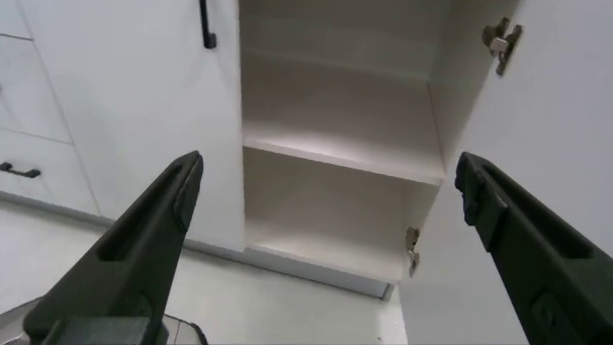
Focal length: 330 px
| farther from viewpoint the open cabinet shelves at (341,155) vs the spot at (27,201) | the spot at (27,201) |
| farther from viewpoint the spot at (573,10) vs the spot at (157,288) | the spot at (573,10) |
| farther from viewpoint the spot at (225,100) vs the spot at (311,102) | the spot at (311,102) |
